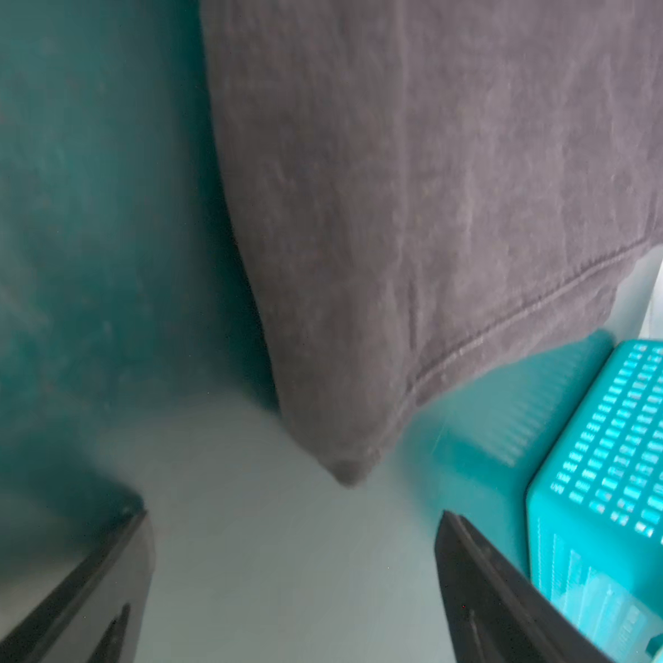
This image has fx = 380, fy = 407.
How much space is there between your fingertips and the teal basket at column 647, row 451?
~335 millimeters
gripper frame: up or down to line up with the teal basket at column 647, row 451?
down
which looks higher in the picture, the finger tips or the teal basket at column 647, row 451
the teal basket at column 647, row 451
